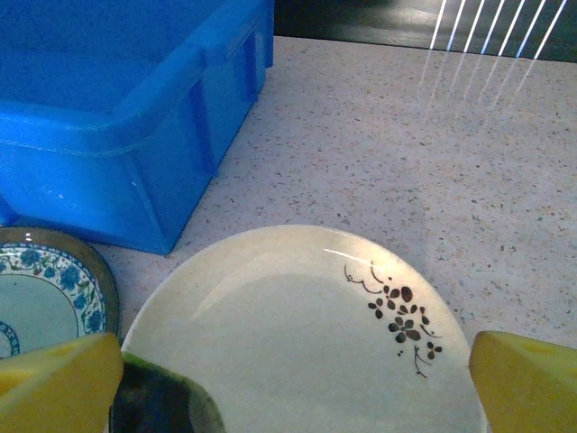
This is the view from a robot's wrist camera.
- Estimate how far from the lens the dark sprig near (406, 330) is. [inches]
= 6.8
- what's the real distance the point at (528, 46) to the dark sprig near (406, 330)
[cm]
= 37.2
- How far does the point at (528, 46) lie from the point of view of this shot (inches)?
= 14.8
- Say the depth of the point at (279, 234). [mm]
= 201
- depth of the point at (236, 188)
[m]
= 0.246
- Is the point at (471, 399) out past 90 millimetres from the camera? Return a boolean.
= true
